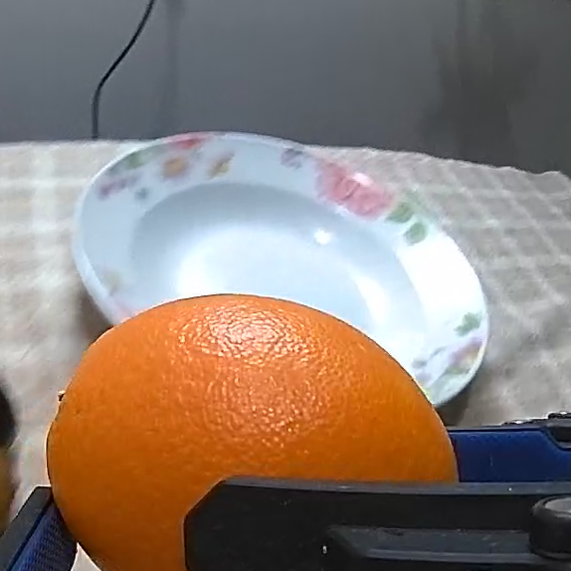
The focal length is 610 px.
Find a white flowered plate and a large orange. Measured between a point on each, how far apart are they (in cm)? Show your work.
White flowered plate: pixel (192, 212), depth ≈ 28.2 cm
Large orange: pixel (198, 392), depth ≈ 9.0 cm
Offset across the image ≈ 6.9 cm
Depth offset = 28.2 - 9.0 = 19.2 cm
Distance = sqrt(offset across the image^2 + depth offset^2) = sqrt(6.9^2 + 19.2^2) = 20.4 cm
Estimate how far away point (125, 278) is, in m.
0.23
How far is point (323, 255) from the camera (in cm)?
29.7
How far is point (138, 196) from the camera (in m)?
0.26
